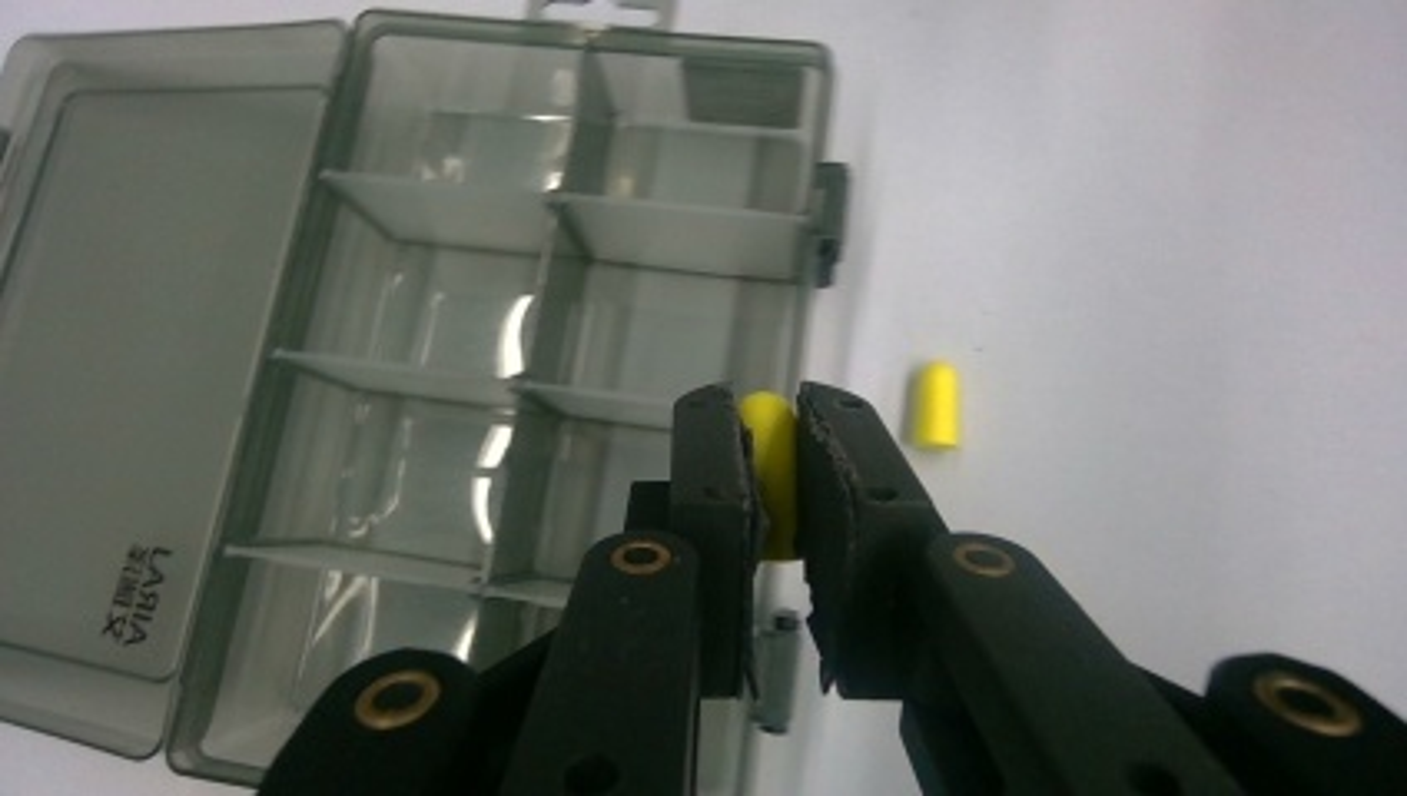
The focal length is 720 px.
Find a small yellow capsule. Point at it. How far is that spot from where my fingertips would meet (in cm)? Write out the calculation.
Where the fingertips would meet: pixel (765, 446), depth ≈ 11.4 cm
Small yellow capsule: pixel (934, 402), depth ≈ 19.7 cm
Ahead = object depth - fingertip depth = 19.7 - 11.4 = 8.3 cm
Right of the fingertips ≈ 5.3 cm
Down from the fingertips ≈ -0.6 cm
Straight-line distance = √(ahead² + right² + down²) = √(8.3² + 5.3² + (-0.6)²) = 9.9 cm
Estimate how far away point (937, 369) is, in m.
0.20
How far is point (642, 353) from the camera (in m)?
0.21
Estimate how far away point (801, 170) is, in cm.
22.2
